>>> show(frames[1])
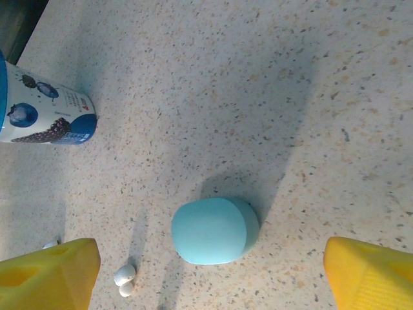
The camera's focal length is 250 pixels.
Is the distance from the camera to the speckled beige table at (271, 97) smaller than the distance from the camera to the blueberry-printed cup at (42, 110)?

Yes

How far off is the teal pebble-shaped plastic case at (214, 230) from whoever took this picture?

Its depth is about 153 millimetres.

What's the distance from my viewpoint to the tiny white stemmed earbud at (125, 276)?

The camera is 219 millimetres from the tiny white stemmed earbud at (125, 276).

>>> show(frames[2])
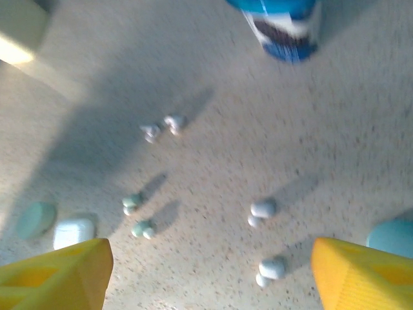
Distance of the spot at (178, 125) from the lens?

302 millimetres or so.

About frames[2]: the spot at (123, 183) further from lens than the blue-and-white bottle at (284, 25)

Yes

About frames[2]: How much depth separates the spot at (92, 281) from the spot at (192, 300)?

Something like 169 millimetres.

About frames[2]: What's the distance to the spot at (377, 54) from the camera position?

About 236 millimetres from the camera.

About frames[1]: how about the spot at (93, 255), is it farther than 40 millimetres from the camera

Yes

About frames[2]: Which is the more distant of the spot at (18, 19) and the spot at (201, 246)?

The spot at (18, 19) lies farther out.

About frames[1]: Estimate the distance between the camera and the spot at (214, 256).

Approximately 153 millimetres.

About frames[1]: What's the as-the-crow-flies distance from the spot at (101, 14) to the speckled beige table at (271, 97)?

About 263 millimetres.

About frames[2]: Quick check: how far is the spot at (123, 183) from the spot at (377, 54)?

312 millimetres or so.

